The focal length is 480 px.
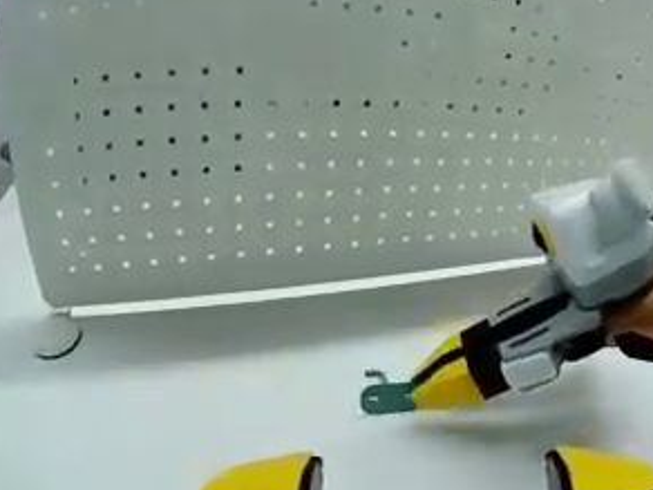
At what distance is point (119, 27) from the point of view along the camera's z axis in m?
0.29

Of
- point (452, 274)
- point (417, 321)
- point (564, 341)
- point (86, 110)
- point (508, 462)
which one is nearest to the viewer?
point (564, 341)

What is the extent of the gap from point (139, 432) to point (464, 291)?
325mm

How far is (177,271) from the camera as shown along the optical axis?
398mm

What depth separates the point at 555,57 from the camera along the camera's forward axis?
0.38m

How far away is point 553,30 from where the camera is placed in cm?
36.9

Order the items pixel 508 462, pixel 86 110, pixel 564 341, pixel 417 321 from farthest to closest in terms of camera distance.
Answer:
pixel 417 321
pixel 86 110
pixel 508 462
pixel 564 341

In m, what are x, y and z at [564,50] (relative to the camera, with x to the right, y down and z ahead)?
(0.220, -0.189, 0.382)

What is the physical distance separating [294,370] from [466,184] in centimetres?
23.2

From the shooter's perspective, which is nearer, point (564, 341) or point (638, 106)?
point (564, 341)

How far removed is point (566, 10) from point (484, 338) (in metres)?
0.31

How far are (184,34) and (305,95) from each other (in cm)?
10.5

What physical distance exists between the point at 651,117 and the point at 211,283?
20.44 inches

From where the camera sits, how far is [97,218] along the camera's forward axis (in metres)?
0.35

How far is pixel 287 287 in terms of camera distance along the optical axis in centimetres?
43.4

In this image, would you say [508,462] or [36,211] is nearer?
[508,462]

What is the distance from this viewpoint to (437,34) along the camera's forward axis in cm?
35.0

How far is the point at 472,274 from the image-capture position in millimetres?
484

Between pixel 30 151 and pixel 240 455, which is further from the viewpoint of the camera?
pixel 30 151

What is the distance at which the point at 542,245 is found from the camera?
26.6 centimetres

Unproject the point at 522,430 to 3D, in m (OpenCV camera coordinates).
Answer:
(0.134, 0.134, 0.297)

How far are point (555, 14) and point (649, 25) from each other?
143 mm

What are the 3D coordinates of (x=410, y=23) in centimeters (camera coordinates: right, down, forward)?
(6.0, -17.6, 34.2)
